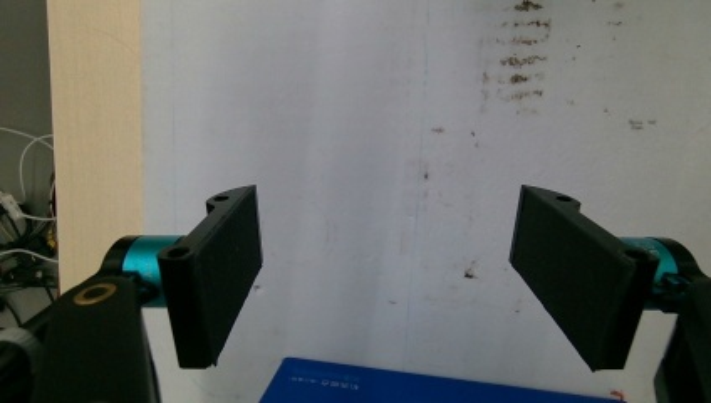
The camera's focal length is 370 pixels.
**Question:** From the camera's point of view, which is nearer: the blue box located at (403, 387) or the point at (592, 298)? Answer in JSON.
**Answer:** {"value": "point at (592, 298)"}

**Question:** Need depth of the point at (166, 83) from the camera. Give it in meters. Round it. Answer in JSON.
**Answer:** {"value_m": 0.26}

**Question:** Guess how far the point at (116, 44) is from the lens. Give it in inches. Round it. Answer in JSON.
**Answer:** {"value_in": 11}

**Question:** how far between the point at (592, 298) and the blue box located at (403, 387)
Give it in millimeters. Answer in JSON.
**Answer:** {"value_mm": 209}

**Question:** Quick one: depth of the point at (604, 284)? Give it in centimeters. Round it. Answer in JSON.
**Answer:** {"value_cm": 7}

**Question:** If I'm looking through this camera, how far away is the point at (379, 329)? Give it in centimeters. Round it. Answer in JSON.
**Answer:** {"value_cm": 27}

